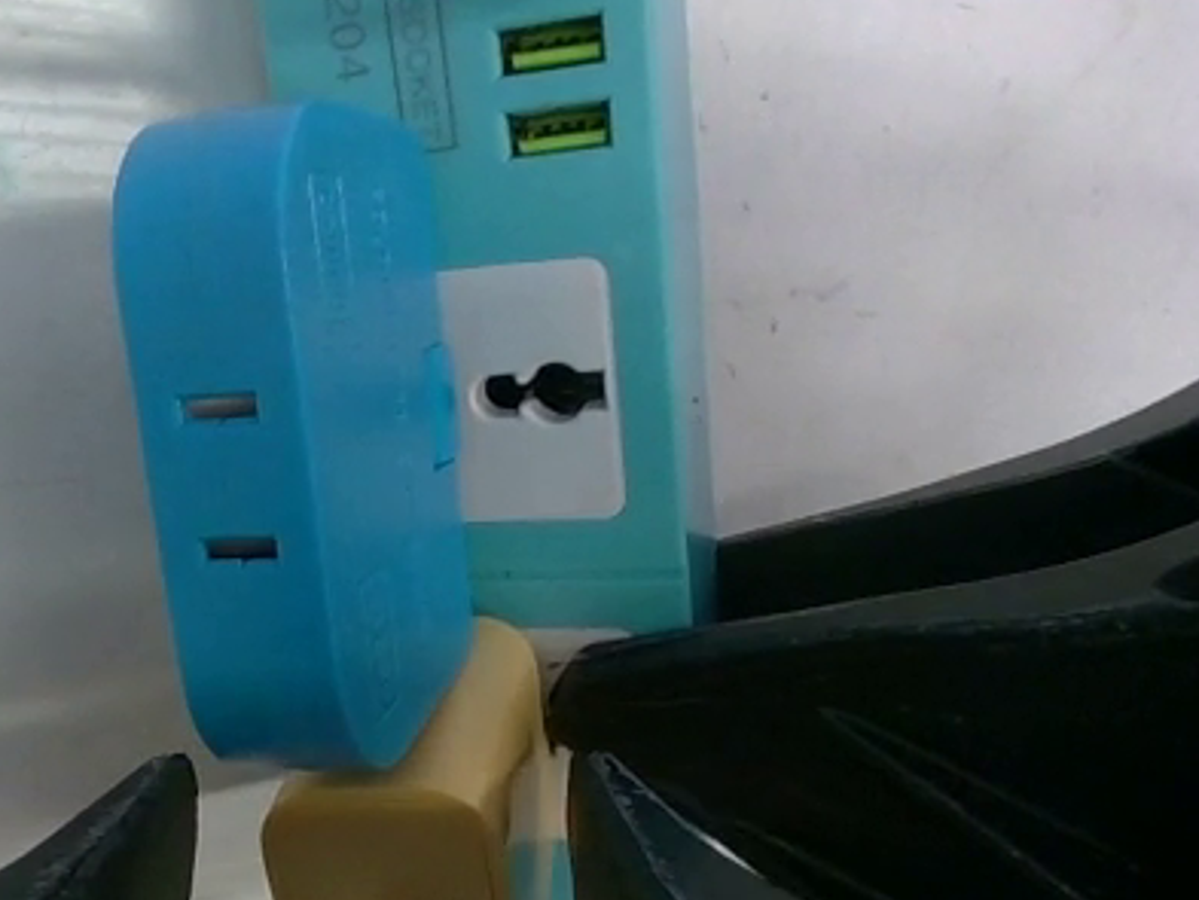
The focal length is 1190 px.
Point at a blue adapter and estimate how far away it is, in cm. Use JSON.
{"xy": [270, 227], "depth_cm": 10.3}
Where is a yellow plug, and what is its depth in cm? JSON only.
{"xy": [407, 840], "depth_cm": 12.7}
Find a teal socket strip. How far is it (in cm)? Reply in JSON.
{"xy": [535, 83], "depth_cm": 13.5}
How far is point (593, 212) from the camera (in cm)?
13.8
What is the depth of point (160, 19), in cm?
15.8
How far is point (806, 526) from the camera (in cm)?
17.5
